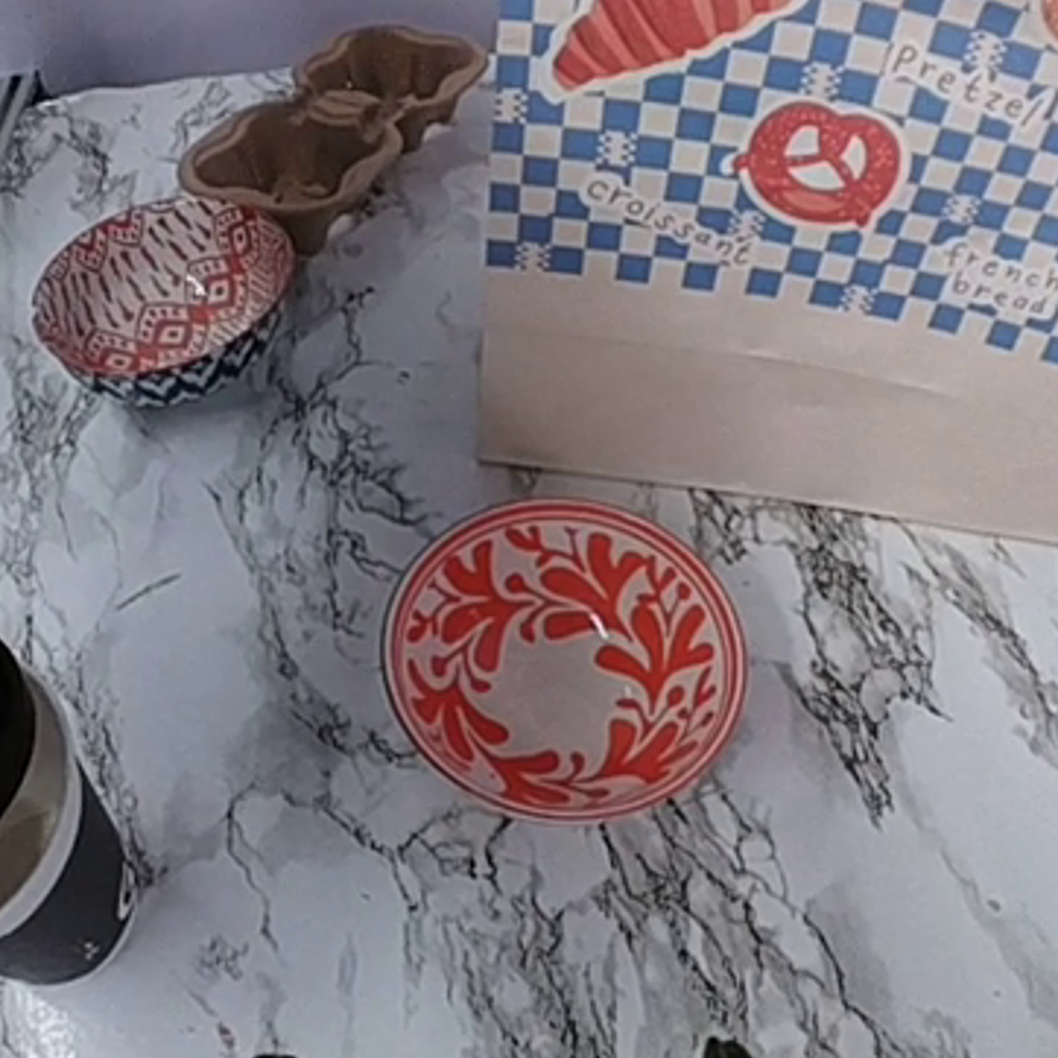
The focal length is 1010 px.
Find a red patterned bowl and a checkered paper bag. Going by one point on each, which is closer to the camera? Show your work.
Red patterned bowl: at (565, 644), depth ~ 36.2 cm
Checkered paper bag: at (892, 197), depth ~ 29.6 cm
Depths: 29.6 < 36.2
Answer: checkered paper bag
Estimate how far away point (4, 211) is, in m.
0.523
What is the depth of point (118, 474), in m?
0.417
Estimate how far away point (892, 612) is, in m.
0.396
